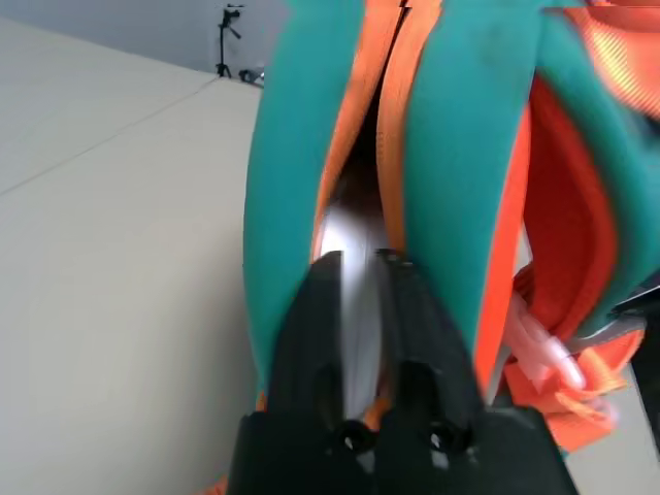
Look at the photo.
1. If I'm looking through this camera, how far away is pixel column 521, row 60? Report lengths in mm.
Approx. 97 millimeters.
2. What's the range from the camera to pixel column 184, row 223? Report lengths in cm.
Approx. 39.4 centimeters.
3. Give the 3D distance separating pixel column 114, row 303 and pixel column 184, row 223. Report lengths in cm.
Approx. 11.1 centimeters.
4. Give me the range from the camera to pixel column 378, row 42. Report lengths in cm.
Approx. 10.5 centimeters.
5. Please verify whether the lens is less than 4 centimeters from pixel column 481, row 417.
No.
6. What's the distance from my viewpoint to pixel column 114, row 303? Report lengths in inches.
Approx. 12.2 inches.
